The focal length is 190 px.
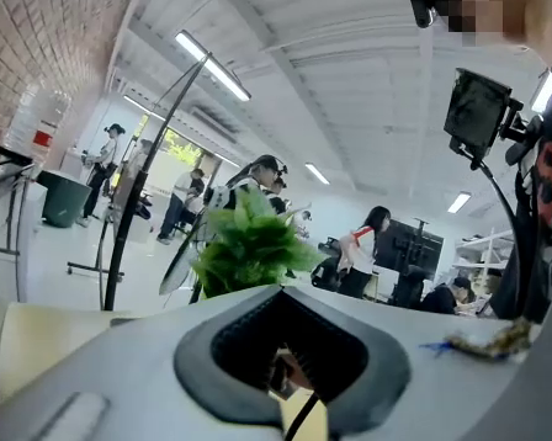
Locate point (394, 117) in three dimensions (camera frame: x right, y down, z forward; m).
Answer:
(1.571, -1.343, 1.918)

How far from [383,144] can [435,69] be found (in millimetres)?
1708

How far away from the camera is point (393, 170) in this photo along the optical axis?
3389mm

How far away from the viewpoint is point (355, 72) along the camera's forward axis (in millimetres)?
1510

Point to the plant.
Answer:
[250, 248]

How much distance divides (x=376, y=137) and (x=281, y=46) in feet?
6.78

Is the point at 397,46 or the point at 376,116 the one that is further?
the point at 376,116

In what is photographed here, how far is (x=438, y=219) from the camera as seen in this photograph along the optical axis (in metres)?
3.55

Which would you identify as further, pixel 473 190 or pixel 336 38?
pixel 473 190

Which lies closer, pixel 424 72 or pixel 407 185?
pixel 424 72

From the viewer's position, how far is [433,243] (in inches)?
89.17

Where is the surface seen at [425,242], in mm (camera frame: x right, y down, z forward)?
(2193, 396, 2264)

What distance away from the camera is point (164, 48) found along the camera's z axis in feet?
6.36

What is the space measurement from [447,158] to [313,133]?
2.49m

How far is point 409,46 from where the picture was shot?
0.92 m

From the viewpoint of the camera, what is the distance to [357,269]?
1.54 meters

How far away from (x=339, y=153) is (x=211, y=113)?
3254mm

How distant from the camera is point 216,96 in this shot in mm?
2907
